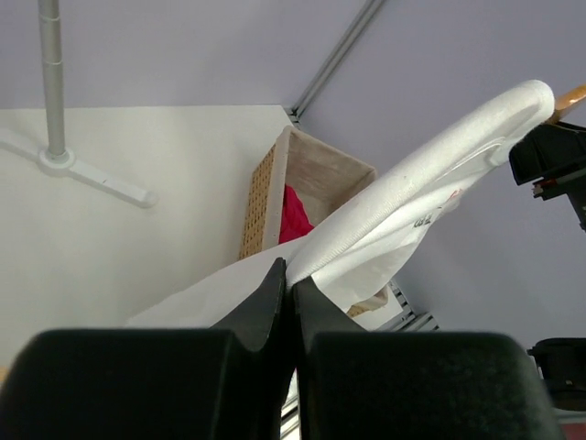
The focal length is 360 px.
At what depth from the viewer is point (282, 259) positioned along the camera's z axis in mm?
145

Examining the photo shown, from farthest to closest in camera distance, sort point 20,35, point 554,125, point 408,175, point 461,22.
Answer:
point 461,22 → point 20,35 → point 554,125 → point 408,175

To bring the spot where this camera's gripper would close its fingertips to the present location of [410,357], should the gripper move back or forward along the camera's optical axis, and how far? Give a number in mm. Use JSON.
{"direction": "back", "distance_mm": 117}

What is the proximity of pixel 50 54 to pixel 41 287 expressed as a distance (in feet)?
1.123

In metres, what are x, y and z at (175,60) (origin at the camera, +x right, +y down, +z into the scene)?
(-0.257, -0.350, 0.763)

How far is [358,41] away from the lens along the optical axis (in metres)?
0.957

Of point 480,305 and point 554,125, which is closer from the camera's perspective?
point 554,125

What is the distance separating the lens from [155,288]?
64.1cm

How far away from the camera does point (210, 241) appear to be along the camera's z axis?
74.6cm

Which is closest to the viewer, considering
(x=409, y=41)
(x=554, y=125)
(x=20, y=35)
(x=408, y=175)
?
(x=408, y=175)

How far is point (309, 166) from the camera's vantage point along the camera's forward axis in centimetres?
86.3

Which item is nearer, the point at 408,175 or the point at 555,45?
the point at 408,175

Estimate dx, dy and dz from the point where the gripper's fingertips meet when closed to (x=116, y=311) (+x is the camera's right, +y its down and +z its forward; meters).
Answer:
(-0.292, 0.126, 0.437)

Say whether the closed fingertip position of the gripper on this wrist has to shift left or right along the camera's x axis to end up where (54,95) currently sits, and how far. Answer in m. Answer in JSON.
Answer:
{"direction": "left", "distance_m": 0.352}

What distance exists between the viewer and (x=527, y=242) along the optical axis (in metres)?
0.757

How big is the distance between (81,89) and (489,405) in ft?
2.827

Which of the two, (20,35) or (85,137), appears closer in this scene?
(20,35)

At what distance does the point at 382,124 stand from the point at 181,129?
1.716 ft

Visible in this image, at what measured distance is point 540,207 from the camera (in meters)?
0.724

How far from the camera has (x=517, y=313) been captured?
0.811 m

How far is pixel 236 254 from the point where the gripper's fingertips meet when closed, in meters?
0.627

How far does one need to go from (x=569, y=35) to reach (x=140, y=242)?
34.59 inches

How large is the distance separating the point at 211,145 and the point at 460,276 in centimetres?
70.0

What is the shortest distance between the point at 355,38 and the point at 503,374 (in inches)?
41.87

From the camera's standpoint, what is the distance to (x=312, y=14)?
0.836 m

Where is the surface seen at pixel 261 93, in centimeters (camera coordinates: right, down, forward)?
(-9.4, -36.9, 100.9)

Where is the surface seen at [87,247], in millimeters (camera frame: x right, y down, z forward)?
(-360, 43, 616)
